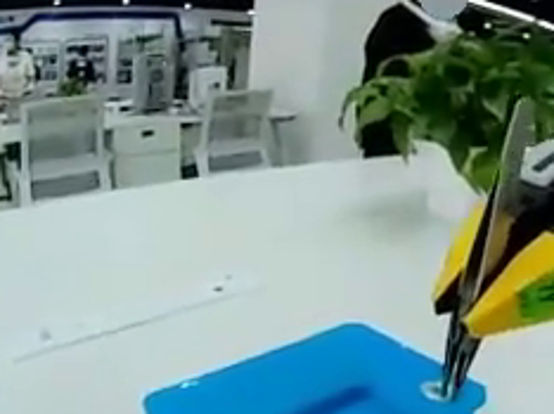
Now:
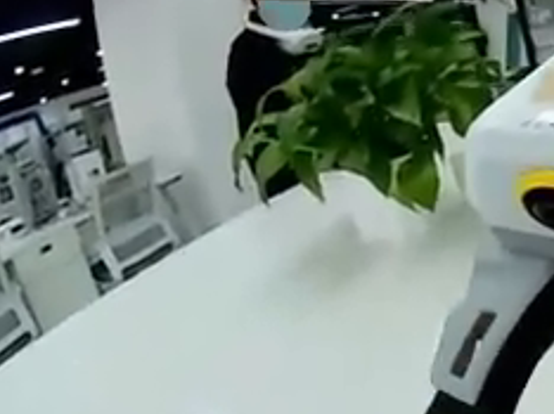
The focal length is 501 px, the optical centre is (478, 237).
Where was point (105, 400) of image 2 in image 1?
[161, 244]
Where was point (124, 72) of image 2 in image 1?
[273, 7]
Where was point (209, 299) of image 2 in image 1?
[281, 208]
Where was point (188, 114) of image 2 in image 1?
[319, 65]
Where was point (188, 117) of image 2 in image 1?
[318, 67]
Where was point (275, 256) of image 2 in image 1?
[350, 198]
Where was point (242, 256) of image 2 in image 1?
[322, 189]
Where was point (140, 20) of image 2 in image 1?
out of view
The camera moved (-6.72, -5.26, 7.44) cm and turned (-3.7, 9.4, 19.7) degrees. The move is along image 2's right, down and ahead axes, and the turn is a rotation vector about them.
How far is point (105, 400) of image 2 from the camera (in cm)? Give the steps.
Same point in image 1: (161, 244)
Lens distortion: too large to triangulate
Depth ≈ 43.0 cm
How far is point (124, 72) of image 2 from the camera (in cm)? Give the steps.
Same point in image 1: (273, 7)
Lens distortion: too large to triangulate
Depth ≈ 267.6 cm
